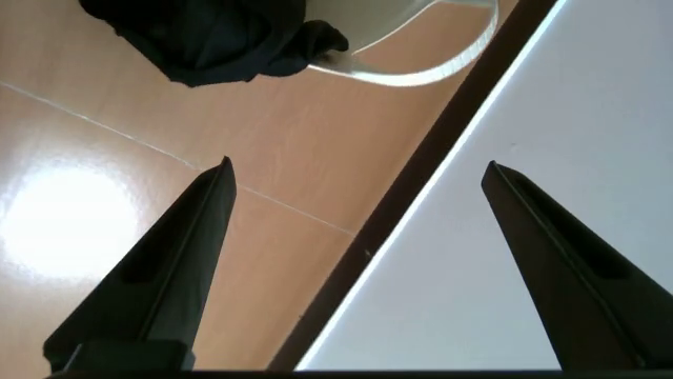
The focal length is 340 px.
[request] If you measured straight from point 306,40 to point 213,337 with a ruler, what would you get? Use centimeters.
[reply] Best guess: 76.9 cm.
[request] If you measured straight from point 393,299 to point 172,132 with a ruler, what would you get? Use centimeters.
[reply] Best guess: 54.3 cm.
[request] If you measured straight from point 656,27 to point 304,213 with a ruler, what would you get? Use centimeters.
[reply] Best guess: 67.8 cm.
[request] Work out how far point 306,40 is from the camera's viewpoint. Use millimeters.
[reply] The depth is 268 mm.
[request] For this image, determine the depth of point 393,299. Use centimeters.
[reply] 71.8 cm or so.
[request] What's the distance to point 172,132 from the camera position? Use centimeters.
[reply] It's about 59.0 cm away.
